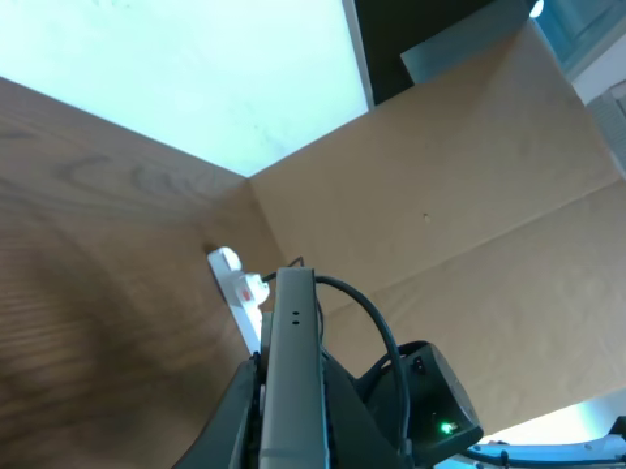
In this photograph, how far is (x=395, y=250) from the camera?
102.4cm

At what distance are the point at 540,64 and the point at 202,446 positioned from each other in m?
1.117

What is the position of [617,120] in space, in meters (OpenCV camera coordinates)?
(1.998, -0.749, 2.804)

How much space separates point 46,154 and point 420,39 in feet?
3.047

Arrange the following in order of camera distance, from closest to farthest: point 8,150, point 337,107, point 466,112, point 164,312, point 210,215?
point 8,150 → point 164,312 → point 210,215 → point 337,107 → point 466,112

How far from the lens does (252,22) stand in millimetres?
525

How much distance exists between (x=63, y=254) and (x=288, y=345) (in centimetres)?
37.4

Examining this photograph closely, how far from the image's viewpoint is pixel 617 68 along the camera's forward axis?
2427 millimetres

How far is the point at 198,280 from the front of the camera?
2.014 ft

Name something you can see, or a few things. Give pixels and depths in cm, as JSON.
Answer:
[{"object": "socket", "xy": [235, 282], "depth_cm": 65.5}]

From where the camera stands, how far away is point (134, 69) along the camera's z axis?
506 mm

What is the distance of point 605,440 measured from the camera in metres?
0.351

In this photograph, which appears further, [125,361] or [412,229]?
[412,229]

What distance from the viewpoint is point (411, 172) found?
3.346 ft

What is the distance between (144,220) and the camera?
0.547 m

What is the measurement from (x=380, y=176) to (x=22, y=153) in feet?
2.562

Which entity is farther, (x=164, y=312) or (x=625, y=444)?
(x=164, y=312)

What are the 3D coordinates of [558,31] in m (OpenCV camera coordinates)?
(1.632, -1.348, 2.830)
